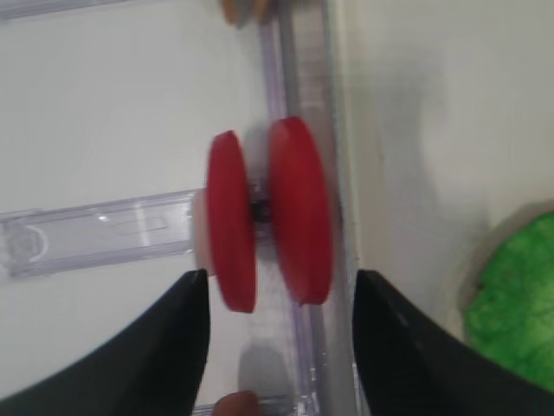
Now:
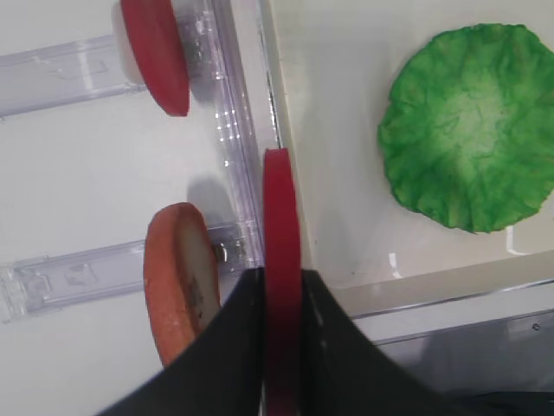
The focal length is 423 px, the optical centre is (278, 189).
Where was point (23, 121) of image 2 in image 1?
[74, 276]
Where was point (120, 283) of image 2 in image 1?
out of view
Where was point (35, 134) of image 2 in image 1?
[84, 290]
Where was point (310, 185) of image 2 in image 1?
hidden
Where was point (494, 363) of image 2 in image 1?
out of view
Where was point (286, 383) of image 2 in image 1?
moved
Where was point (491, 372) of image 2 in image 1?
out of view
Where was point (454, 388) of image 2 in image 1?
out of view
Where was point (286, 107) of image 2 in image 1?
hidden
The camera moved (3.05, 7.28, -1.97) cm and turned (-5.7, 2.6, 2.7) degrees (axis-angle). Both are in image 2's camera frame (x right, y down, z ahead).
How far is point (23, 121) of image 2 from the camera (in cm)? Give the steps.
In image 1: (74, 276)
Lens distortion: small
Corrected for the turn = (74, 276) rotated by (5.7, -2.6, -2.7) degrees = (57, 244)
Shift in y = 244 - 121 = 123 px
Pixels from centre = 244 - 189 = 55 px
Depth = (focal length · move down - pixels from centre · move ahead) / shift = (423 · 7.28 - 55 · (-1.97)) / 123 = (3079.44 - (-108.35)) / 123 = 3187.79 / 123 = 25.9 cm
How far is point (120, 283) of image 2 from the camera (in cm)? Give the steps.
In image 1: out of view, so can't triangulate
Depth ≈ 28.6 cm
